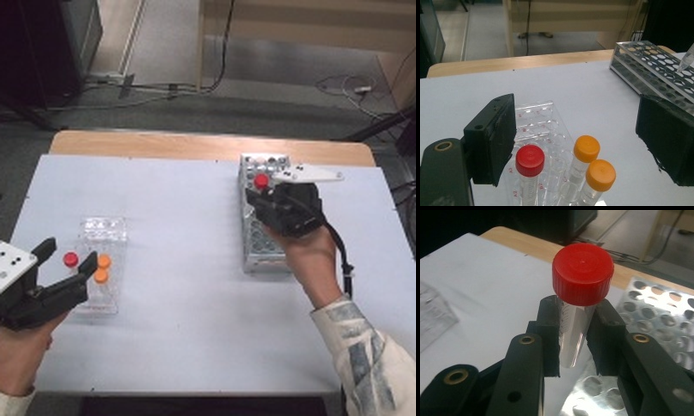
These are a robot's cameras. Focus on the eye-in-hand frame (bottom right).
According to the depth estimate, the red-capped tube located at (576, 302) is 7 centimetres from the camera.
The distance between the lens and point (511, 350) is 7 centimetres.
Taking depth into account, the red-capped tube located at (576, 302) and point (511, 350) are 3 centimetres apart.
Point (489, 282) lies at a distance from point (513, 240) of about 20 centimetres.
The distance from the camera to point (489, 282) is 38 centimetres.
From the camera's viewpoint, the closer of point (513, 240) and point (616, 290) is point (616, 290).
